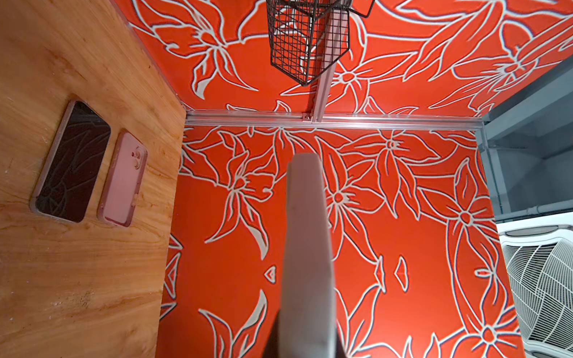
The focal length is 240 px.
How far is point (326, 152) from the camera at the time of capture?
2.530 ft

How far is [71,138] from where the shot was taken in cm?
33.3

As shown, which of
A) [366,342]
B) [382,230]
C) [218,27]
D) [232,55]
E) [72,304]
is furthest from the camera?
[382,230]

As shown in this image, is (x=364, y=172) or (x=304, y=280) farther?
(x=364, y=172)

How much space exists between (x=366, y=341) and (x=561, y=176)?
9.577ft

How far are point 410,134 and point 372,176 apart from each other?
0.198 metres

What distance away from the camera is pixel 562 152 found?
2200 mm

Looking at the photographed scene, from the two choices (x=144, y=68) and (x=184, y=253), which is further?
(x=184, y=253)

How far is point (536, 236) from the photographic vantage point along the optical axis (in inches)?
63.73

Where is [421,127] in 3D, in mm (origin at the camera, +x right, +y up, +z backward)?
(448, 158, -786)

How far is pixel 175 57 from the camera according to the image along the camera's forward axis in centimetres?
57.3

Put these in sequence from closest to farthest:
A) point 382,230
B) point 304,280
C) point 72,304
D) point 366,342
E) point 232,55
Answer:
point 304,280, point 72,304, point 232,55, point 366,342, point 382,230

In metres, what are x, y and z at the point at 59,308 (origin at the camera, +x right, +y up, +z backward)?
(-0.291, -0.156, -0.326)

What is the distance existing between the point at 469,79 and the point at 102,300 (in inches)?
35.31

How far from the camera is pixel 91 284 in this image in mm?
378

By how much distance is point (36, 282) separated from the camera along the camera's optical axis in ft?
0.977

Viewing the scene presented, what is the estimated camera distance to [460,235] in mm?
697

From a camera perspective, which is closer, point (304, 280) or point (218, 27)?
point (304, 280)

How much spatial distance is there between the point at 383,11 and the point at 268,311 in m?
0.693

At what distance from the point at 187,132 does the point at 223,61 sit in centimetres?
29.0

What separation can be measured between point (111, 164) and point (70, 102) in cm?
10.7

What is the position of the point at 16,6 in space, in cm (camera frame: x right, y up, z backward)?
(-28.8, 17.1, -27.6)

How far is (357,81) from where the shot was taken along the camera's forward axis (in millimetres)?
631
